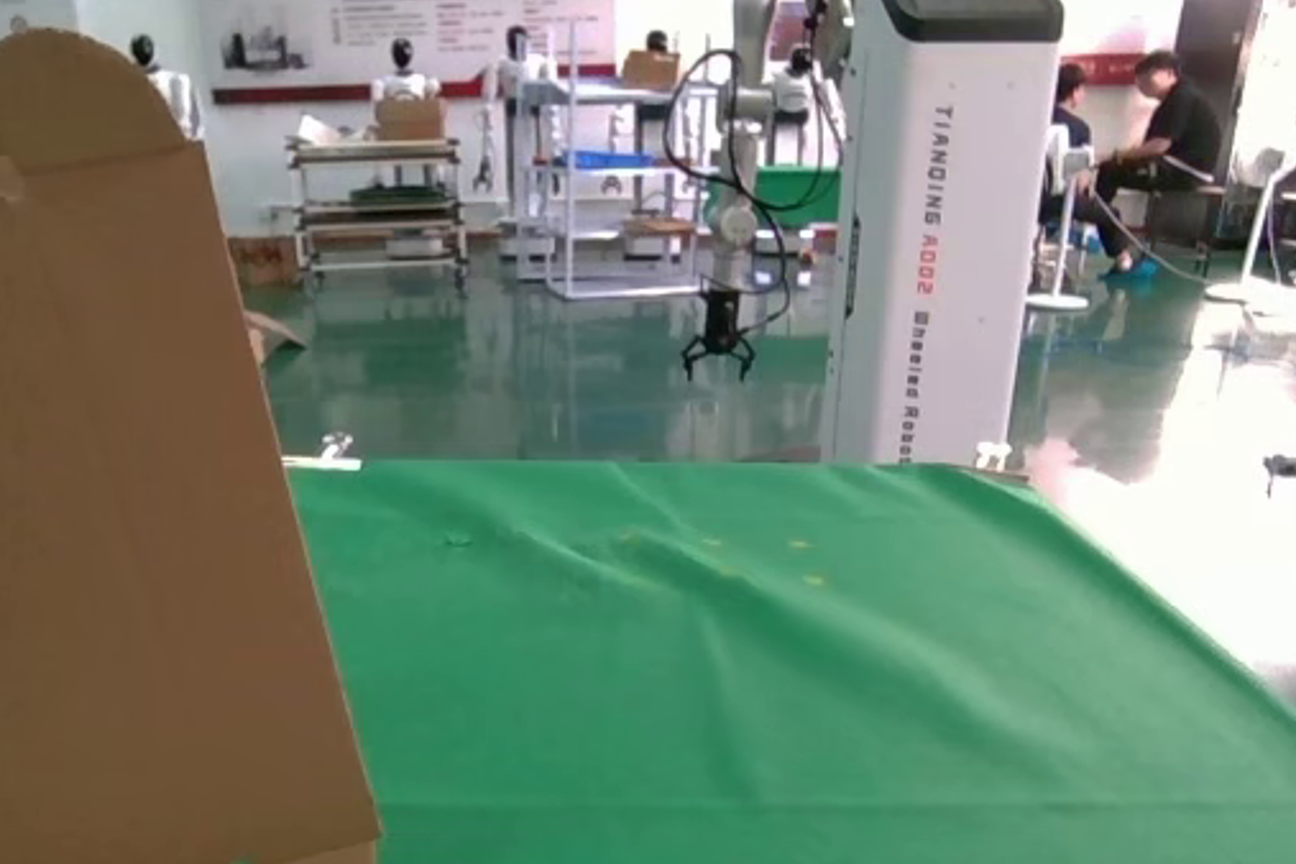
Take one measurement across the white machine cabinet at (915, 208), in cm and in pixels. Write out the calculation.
Actual size ≈ 34.9 cm
Edge pixels: (841, 199), (1036, 223)
Size in pixels = √((1036 - 841)² + (223 - 199)²) = 196 px
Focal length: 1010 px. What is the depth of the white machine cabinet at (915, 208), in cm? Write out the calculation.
Distance = focal length × actual size / size in pixels = 1010 × 34.9 / 196 = 179.8 cm
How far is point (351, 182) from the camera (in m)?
6.060
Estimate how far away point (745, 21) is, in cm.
211.4
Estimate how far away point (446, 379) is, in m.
4.028
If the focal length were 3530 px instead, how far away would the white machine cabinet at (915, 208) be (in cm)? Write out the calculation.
Distance = focal length × actual size / size in pixels = 3530 × 34.9 / 196 = 628.6 cm
